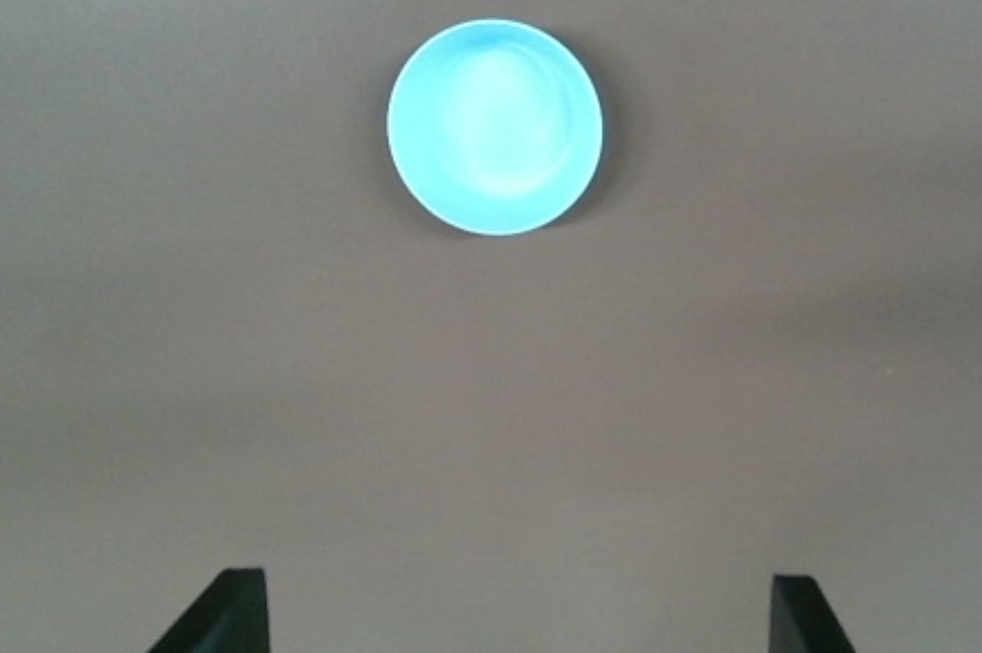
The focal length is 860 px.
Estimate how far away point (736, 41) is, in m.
0.507
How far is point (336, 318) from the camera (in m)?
0.561
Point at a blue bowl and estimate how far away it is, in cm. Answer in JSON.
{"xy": [496, 116], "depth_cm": 51.7}
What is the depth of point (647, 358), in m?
0.569
